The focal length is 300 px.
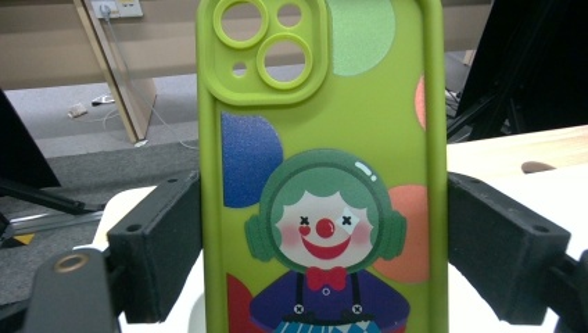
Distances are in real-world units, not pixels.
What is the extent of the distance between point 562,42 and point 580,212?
1.06m

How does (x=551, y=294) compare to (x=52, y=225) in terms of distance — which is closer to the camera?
(x=551, y=294)

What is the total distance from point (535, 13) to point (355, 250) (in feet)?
4.53

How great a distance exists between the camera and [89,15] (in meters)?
1.18

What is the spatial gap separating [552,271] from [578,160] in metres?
0.50

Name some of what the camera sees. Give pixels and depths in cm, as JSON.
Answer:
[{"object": "green phone case", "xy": [322, 172], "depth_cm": 8.8}]

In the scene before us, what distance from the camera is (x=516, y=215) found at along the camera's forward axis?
67mm

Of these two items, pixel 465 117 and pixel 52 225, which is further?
pixel 465 117

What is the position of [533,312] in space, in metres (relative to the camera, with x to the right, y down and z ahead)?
(0.052, 0.032, 0.065)

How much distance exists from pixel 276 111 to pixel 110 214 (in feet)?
1.10

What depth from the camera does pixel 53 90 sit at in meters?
1.98

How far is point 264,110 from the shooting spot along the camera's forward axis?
0.293 feet

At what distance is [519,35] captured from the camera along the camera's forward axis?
1108 millimetres

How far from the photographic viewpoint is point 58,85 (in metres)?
1.28

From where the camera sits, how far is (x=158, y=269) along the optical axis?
6.6 centimetres

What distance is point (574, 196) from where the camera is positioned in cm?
35.0

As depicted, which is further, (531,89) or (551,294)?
(531,89)

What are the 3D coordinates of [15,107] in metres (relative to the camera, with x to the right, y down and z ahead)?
(-1.717, -0.368, 1.846)
